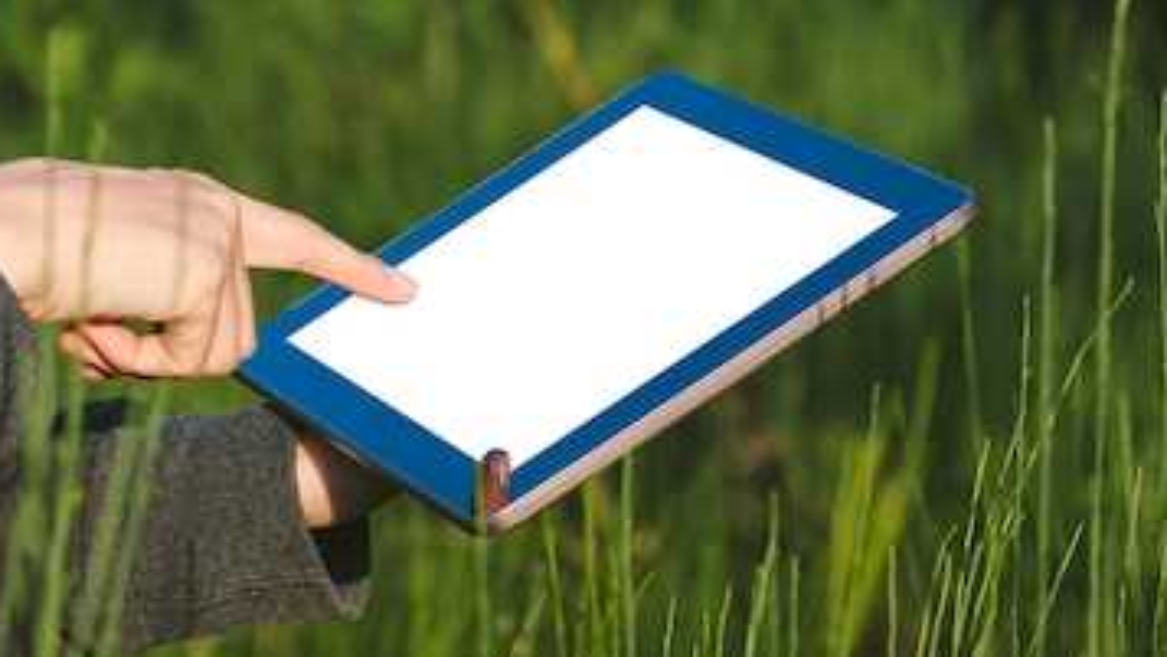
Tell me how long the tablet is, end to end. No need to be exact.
about 0.2 meters
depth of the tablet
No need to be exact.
about 1.6 meters
